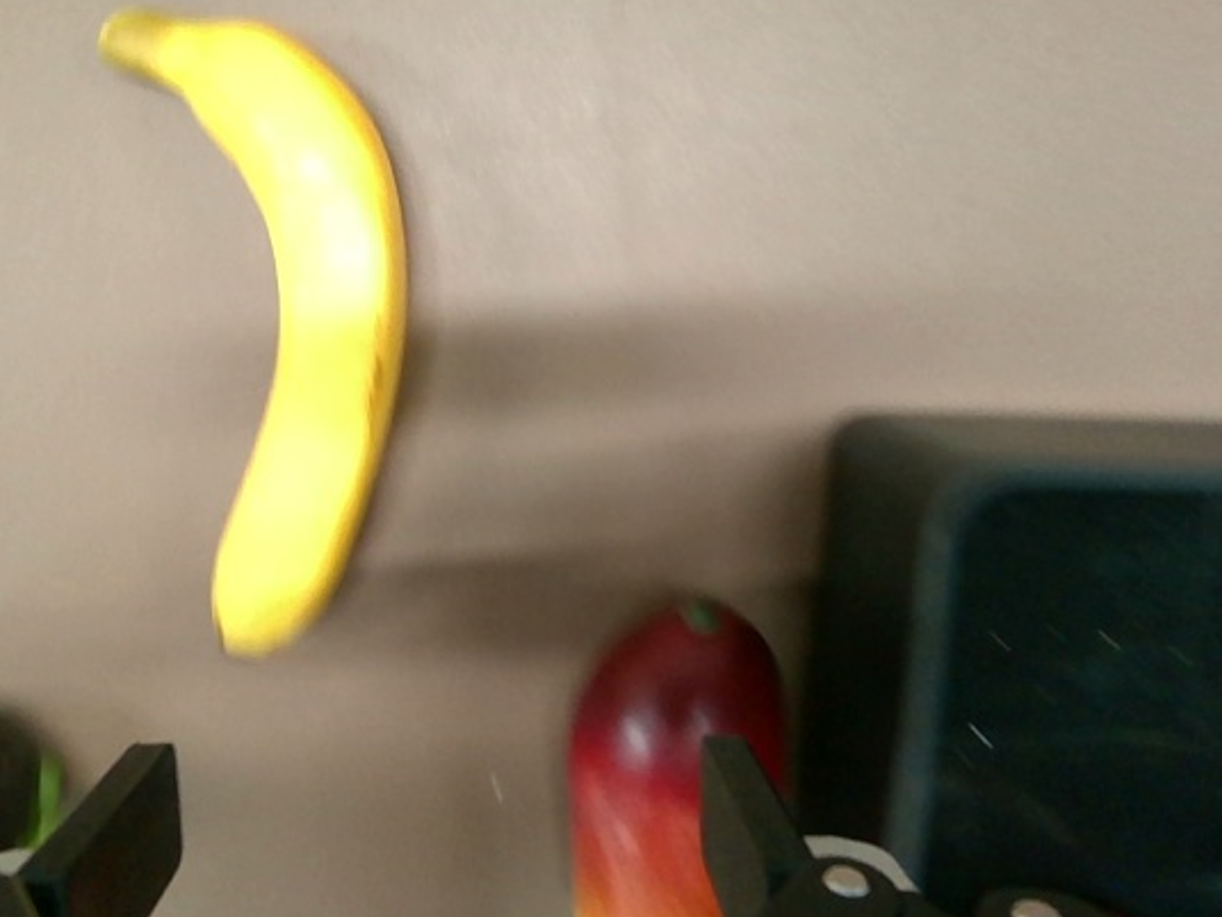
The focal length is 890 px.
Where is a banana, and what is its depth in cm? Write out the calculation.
Pixel: (306, 151)
Edges: (228, 22), (341, 581)
Size in pixels = sqrt((341 - 228)^2 + (581 - 22)^2) = 570 px
Real size: about 16.0 cm
Depth = focal length * real size / size in pixels = 890 * 16.0 / 570 = 25.0 cm
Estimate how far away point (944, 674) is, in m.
0.28
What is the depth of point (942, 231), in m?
0.26
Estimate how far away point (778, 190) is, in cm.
25.6
